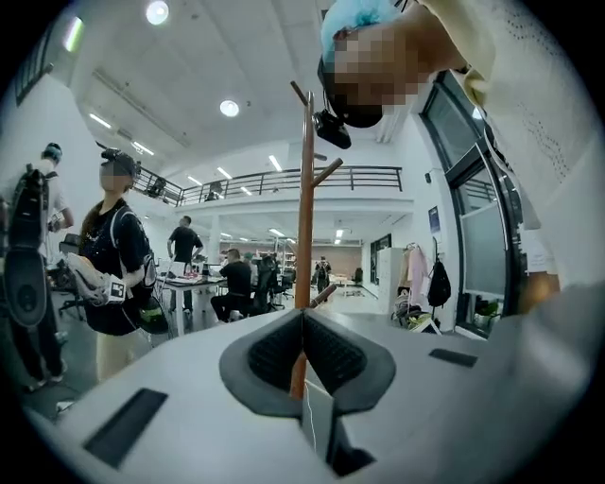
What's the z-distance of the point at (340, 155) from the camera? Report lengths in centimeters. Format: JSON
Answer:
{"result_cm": 404.8}
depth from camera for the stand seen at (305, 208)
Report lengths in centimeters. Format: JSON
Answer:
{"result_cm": 29.0}
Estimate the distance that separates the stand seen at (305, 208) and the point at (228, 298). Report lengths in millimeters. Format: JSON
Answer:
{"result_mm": 2297}
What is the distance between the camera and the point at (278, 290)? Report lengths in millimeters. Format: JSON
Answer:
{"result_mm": 3110}
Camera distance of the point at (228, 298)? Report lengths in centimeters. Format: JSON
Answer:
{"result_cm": 200.9}
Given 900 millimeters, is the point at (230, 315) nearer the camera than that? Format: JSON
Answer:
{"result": false}
